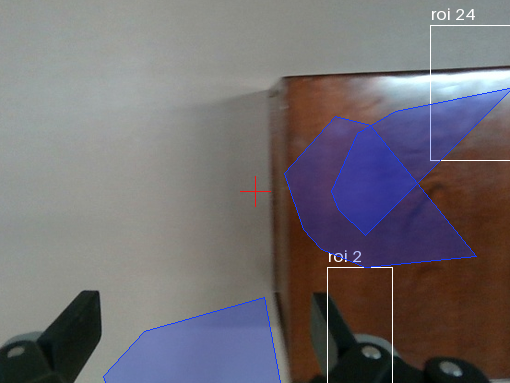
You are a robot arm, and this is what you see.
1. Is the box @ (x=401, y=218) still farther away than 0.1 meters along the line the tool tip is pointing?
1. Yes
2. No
1
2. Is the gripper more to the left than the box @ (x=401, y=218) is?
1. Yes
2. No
1
